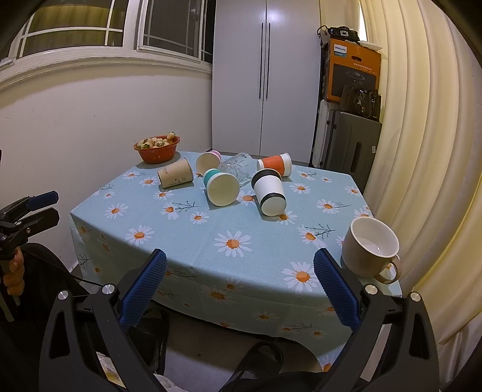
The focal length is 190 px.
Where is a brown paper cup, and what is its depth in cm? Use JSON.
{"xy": [176, 173], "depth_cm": 46.4}
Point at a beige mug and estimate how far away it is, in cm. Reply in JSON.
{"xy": [362, 248], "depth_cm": 21.7}
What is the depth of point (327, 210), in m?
0.412
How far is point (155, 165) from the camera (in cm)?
62.1
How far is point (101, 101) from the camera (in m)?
0.581
